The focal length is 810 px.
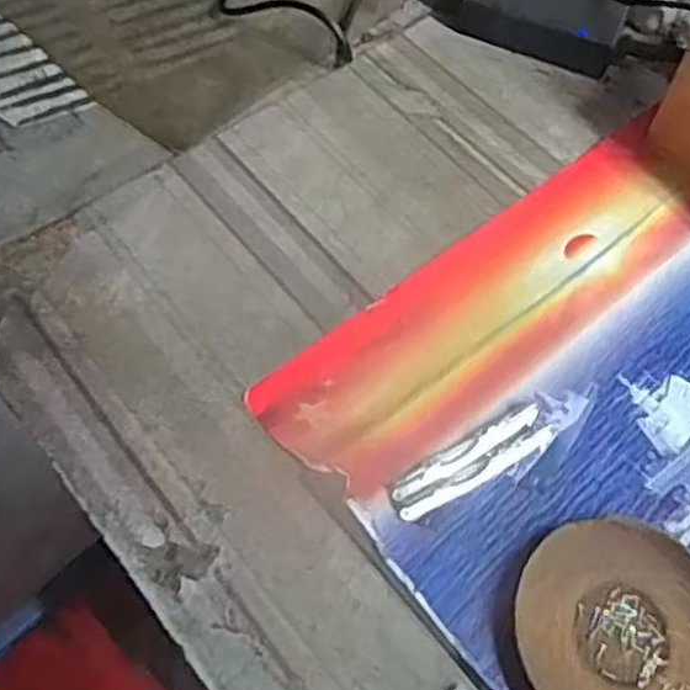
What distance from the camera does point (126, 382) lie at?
508 millimetres

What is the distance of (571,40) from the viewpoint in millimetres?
621

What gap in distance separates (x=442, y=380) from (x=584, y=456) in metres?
0.098

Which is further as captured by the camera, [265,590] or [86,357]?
[86,357]

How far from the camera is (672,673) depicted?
1.423ft

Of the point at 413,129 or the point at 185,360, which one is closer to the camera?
the point at 185,360

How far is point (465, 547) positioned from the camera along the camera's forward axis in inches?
18.42

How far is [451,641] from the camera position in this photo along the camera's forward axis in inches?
17.41

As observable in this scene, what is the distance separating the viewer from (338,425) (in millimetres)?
500

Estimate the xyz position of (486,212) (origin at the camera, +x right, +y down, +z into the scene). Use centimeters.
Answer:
(10.3, -9.7, 57.9)

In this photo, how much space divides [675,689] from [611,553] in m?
0.073

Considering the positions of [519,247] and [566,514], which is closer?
[566,514]

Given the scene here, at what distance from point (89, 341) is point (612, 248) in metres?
0.359

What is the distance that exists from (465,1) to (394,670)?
489 millimetres

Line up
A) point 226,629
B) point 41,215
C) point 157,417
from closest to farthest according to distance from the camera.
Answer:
point 226,629
point 157,417
point 41,215

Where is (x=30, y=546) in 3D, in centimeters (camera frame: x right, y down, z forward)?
(-22.4, 14.2, 61.2)

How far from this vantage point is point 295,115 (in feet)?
2.032

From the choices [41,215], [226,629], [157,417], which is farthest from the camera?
[41,215]

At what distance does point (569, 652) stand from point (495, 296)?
223mm

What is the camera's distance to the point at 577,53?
62.7cm

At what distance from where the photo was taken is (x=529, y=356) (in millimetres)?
525

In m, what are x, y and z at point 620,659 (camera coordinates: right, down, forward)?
(0.147, 0.165, 0.439)

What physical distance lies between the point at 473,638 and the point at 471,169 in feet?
1.071
